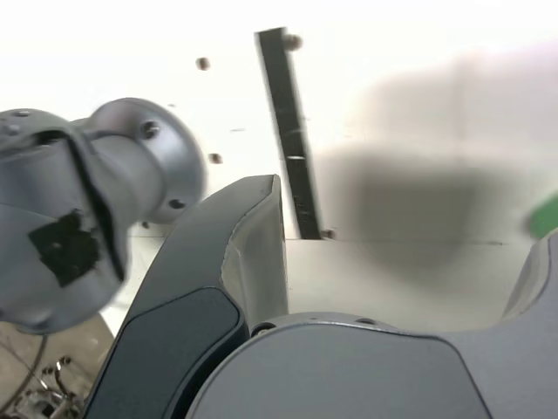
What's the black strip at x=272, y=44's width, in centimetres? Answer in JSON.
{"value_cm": 1.6}

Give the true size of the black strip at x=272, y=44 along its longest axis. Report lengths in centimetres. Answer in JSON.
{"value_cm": 14.8}

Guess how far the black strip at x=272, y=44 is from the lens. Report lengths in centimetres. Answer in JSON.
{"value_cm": 20.4}

